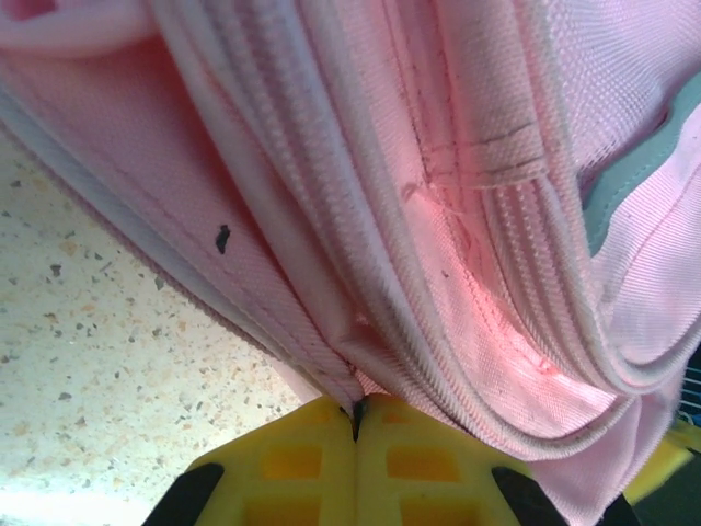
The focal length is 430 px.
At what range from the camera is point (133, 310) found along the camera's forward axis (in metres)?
0.128

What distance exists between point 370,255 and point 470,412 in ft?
0.150

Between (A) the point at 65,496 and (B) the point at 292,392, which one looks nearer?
(A) the point at 65,496

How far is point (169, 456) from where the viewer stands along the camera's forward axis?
142 mm

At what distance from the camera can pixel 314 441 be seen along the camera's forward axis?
2.78 inches

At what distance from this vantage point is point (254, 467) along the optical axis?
0.064m

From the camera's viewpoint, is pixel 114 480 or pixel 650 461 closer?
pixel 114 480

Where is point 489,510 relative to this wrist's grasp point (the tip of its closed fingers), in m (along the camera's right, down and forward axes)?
(0.016, -0.003, -0.040)

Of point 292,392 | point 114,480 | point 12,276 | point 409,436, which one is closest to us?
point 409,436

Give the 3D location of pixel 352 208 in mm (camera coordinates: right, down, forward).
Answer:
(0, -10, 77)

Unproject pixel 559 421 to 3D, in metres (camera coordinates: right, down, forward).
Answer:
(0.067, 0.051, 0.135)

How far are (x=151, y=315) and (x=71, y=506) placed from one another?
0.059 meters

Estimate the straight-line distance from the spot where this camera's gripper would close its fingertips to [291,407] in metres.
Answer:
0.092

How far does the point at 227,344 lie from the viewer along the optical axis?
0.499 ft

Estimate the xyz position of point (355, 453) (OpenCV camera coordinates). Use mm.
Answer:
(1, 30, 67)

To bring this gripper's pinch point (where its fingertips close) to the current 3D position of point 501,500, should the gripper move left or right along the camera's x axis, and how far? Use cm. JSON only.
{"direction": "right", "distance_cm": 1.8}

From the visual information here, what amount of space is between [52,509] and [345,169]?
127mm

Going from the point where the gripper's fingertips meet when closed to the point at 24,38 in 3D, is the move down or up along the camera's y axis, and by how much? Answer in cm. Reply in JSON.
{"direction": "up", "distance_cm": 7.6}

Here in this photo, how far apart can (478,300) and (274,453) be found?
0.234 ft

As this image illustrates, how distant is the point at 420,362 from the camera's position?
86 mm

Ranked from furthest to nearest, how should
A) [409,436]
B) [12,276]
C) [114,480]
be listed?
[114,480] > [12,276] > [409,436]

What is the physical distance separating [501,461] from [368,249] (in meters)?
0.041

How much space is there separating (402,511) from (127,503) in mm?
118

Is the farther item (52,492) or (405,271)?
(52,492)

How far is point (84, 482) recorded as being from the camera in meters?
0.124

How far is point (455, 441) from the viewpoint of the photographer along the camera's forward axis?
0.229ft

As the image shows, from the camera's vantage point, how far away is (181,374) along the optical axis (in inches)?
5.56
